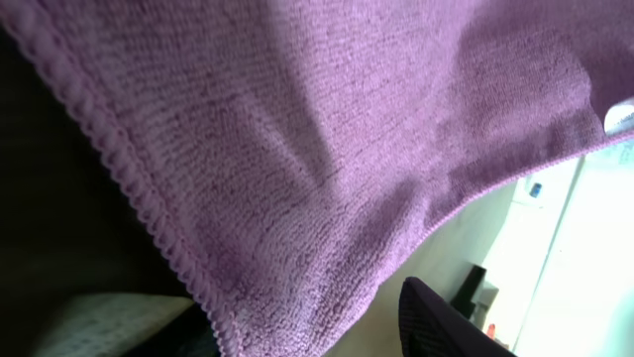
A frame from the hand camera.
Query: how to center the jaws on the lilac cloth seen at (300, 124)? left or right, up or down, how much
[inches]
Result: The offset is 0.2 inches left and 1.8 inches up.
Query: how to center the jaws on the tag? left or right, up or down, how much
[inches]
Result: The offset is 6.2 inches right and 1.1 inches up.
Query: Tell me how far into the scene the lilac cloth seen at (300, 124) sits, measured from the camera. [inches]
Result: 3.7 inches from the camera.
Query: 7.6 inches forward along the gripper axis — would that still leave it short of the tag? (yes/no)
Result: no
